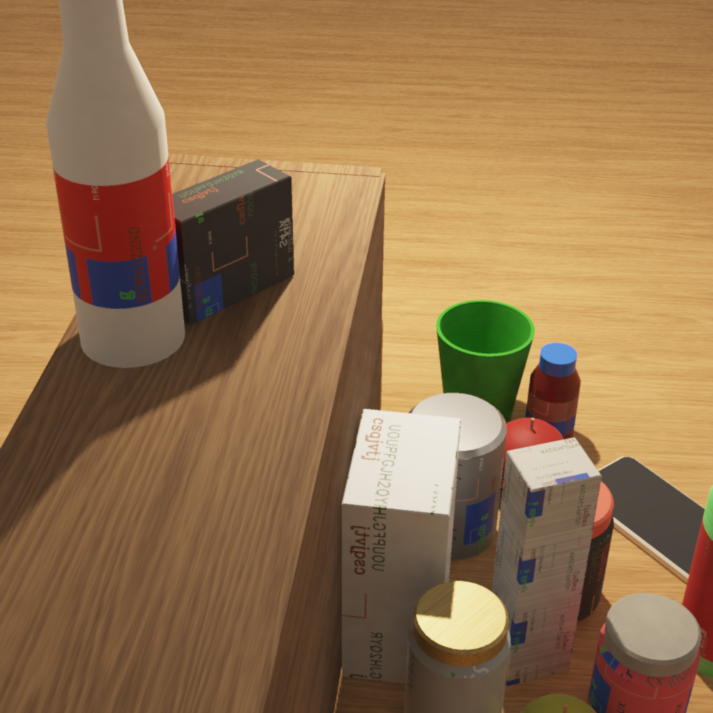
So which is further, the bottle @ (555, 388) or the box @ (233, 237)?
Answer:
the bottle
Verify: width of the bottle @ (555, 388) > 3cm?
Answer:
yes
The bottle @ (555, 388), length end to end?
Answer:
6.8cm
